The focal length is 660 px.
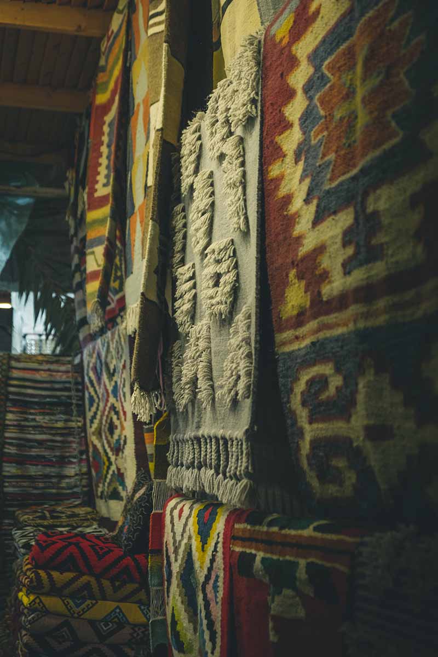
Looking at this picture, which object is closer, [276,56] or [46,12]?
[276,56]

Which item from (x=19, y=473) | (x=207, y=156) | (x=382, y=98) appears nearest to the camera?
(x=382, y=98)

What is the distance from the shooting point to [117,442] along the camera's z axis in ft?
9.52

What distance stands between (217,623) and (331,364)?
0.52 meters

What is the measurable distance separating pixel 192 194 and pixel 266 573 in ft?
2.82

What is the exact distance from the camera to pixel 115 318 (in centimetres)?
286

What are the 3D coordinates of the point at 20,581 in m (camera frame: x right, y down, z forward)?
(-0.63, 0.80, 2.10)

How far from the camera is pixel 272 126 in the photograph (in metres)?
1.15

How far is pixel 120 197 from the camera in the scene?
245 cm

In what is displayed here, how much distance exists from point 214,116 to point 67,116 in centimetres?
271

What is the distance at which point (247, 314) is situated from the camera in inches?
45.8

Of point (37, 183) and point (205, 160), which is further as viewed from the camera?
point (37, 183)

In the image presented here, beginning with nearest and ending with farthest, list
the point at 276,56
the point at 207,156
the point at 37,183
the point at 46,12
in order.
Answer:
the point at 276,56
the point at 207,156
the point at 46,12
the point at 37,183

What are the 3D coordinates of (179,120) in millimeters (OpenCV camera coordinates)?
(-99, -518, 1649)

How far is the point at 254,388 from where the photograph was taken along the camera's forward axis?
1.12m

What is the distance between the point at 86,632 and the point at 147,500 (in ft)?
1.30

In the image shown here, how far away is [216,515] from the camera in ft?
4.12

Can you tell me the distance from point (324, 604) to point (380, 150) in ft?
1.91

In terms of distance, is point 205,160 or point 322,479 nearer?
point 322,479

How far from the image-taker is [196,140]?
59.4 inches

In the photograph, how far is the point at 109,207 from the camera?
2361 millimetres

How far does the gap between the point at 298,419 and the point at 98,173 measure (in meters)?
1.88

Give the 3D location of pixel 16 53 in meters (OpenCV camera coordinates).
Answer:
(-0.99, -1.33, 3.22)
